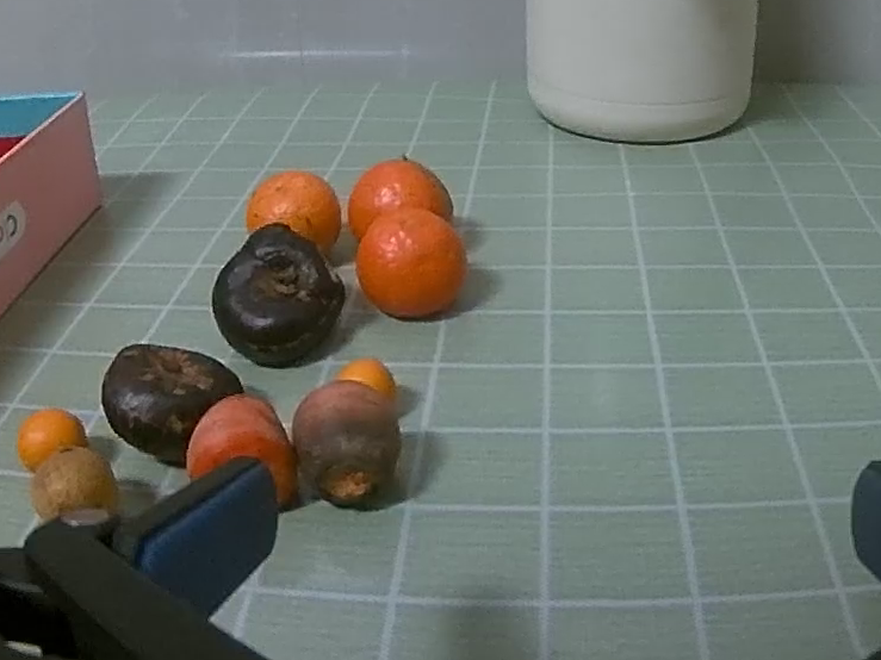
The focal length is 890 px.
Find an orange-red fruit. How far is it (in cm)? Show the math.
Location: (408, 251)
Edge pixels: (399, 210), (422, 317)
Size in pixels = sqrt((422 - 399)**2 + (317 - 210)**2) = 109 px
True size ~ 3.9 cm
Distance from the camera = focal length * true size / size in pixels = 890 * 3.9 / 109 = 31.8 cm
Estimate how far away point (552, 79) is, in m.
0.470
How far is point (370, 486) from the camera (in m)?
0.226
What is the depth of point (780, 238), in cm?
37.3
